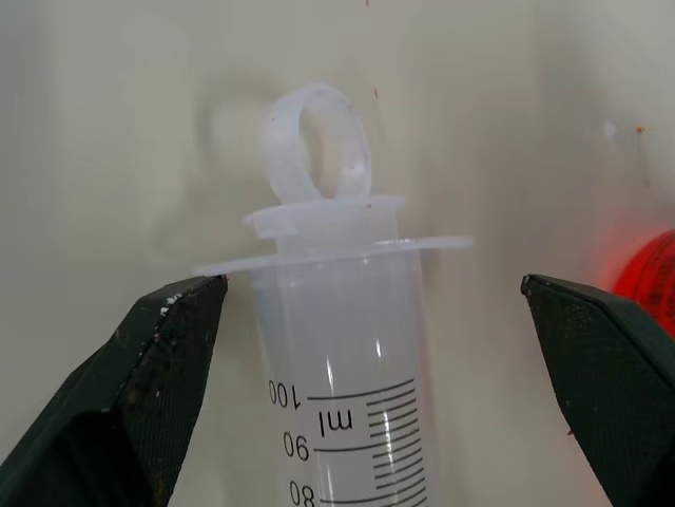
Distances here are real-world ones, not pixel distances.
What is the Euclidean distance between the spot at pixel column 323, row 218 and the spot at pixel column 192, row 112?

0.042 m

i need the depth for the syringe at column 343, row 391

0.084 m

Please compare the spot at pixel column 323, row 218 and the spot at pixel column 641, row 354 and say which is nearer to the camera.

The spot at pixel column 641, row 354

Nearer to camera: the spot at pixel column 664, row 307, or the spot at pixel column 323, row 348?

The spot at pixel column 323, row 348

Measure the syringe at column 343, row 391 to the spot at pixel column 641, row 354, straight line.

0.052 m

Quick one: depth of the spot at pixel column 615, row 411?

0.069 m

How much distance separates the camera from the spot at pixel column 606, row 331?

0.070 m

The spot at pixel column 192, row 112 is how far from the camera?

0.100 m

